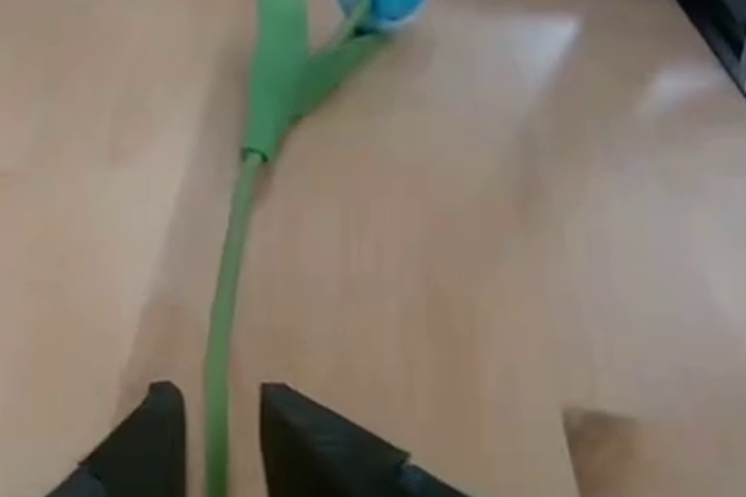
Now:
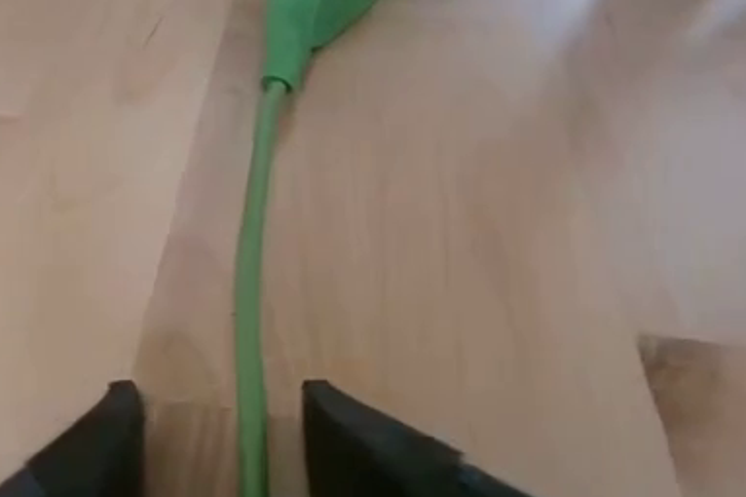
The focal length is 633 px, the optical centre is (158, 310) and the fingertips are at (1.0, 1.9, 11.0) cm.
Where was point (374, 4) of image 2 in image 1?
[349, 78]
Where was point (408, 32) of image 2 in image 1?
[381, 103]
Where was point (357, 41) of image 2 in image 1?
[334, 110]
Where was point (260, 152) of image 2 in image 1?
[236, 219]
